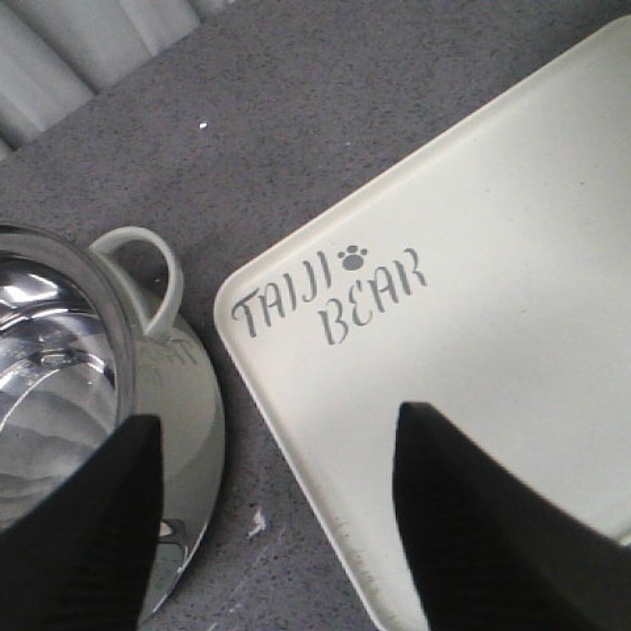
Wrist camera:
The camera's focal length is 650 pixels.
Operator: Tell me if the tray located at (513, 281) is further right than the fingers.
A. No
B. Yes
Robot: B
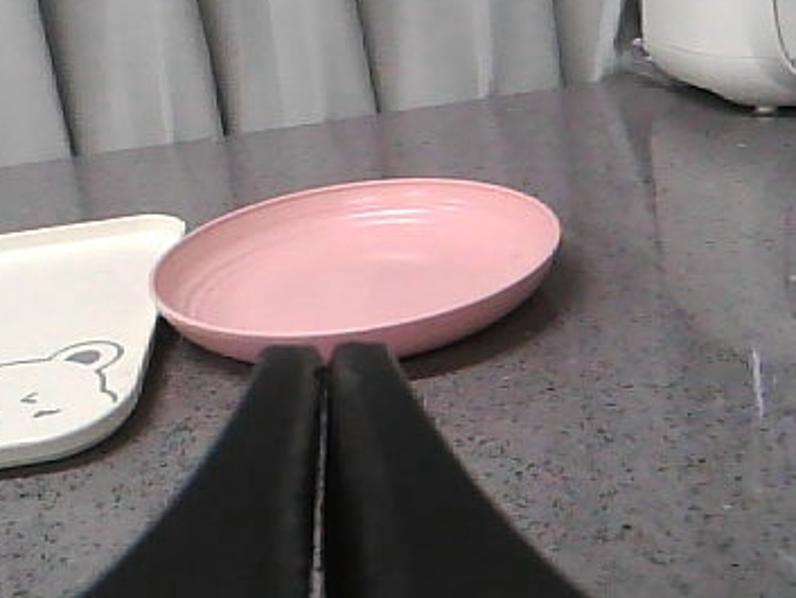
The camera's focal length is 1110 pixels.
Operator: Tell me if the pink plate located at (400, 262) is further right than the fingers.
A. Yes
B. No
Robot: A
